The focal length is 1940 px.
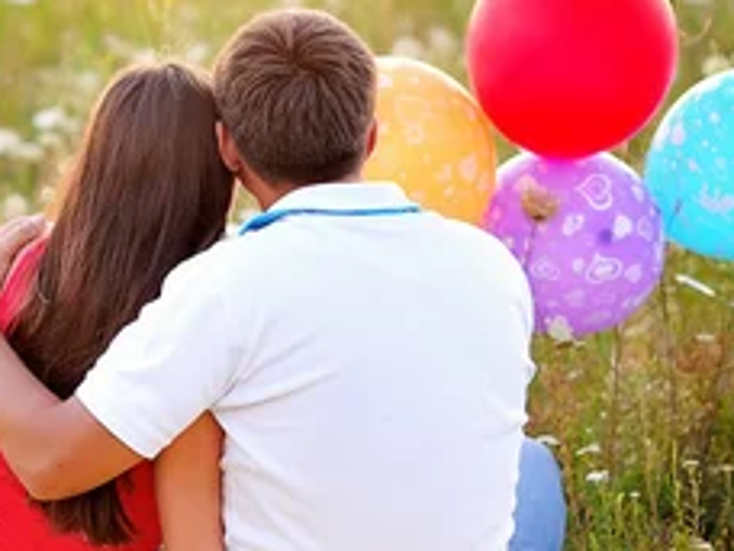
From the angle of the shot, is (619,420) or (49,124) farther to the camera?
(49,124)

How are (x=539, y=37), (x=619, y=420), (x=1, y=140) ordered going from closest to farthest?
(x=539, y=37)
(x=619, y=420)
(x=1, y=140)

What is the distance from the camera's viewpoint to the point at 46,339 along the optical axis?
10.8 ft

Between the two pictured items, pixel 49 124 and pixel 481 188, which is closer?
pixel 481 188

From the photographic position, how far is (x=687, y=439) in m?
4.38

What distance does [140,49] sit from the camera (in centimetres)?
733

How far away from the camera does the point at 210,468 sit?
3117 mm

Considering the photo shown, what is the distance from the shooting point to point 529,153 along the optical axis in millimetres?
3964

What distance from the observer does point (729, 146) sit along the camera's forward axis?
378 cm

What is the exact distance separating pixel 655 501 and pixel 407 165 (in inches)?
34.2

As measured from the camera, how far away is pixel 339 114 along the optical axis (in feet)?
9.86

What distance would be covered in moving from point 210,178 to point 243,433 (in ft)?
1.59

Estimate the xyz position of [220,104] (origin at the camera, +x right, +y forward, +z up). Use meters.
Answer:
(-0.23, 3.09, 0.27)

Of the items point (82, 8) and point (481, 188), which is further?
point (82, 8)

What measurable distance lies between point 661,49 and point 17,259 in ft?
4.23

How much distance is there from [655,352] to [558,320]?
91 centimetres

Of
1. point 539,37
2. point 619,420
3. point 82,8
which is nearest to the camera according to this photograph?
point 539,37

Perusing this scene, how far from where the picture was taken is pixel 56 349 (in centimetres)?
329

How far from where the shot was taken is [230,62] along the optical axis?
3.05m

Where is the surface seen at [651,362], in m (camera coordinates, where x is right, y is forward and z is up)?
(0.65, 4.43, -0.20)

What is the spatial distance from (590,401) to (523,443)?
961 millimetres

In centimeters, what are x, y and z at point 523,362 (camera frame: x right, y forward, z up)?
(26, 316, -14)

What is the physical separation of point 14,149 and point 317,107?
3563 mm
